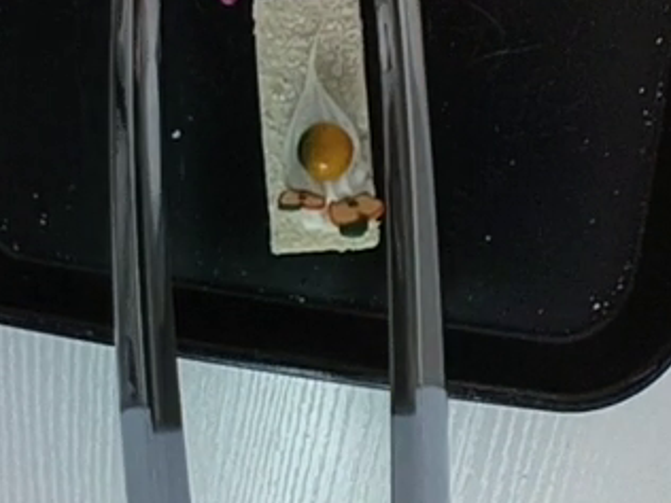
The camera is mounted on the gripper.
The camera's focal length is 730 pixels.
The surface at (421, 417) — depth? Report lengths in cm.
About 8.0 cm
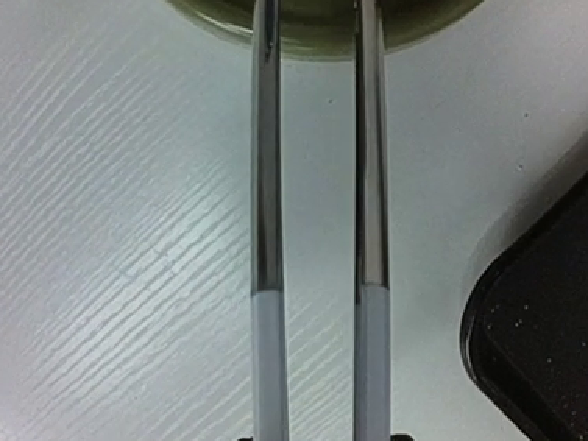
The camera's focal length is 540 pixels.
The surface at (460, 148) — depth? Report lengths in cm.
About 19.8 cm
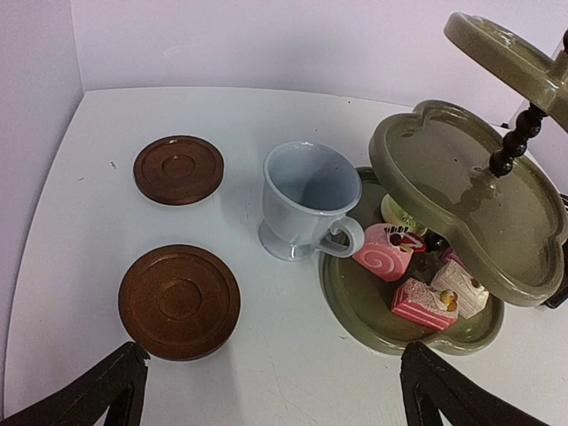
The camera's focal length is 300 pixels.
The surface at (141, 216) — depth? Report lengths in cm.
About 30.3 cm
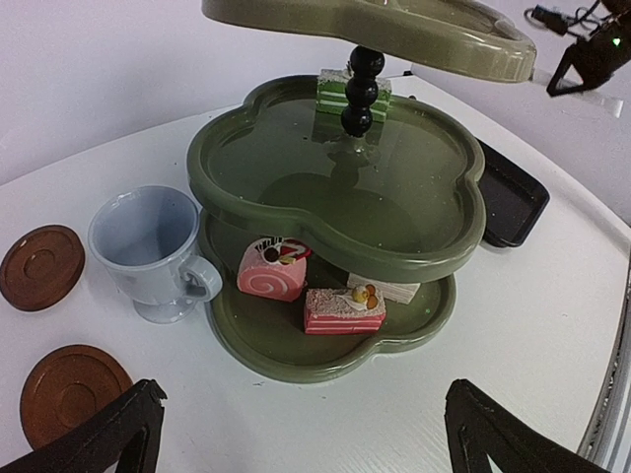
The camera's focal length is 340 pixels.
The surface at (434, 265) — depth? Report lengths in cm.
About 17.7 cm
